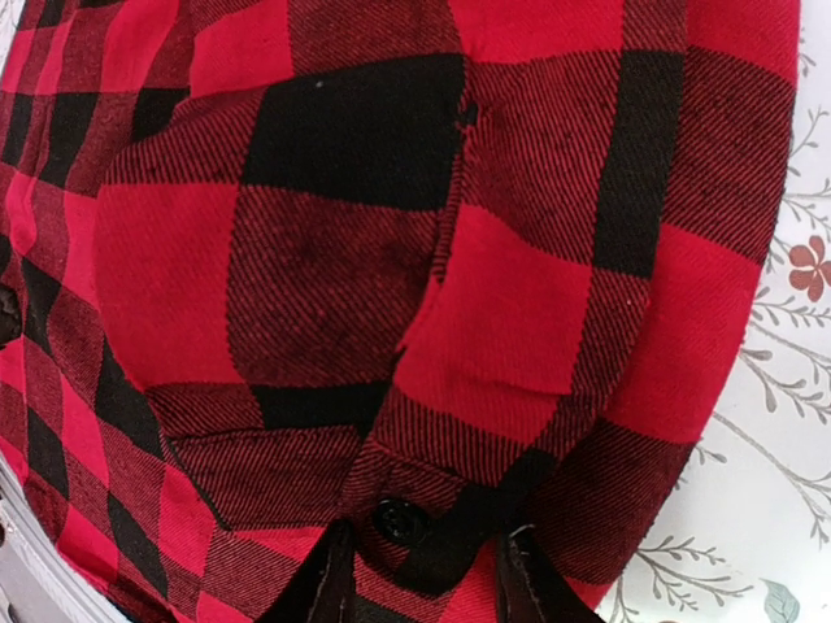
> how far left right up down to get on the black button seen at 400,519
left: 0.5 cm, up: 1.5 cm
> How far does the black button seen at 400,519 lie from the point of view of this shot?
8.1 cm
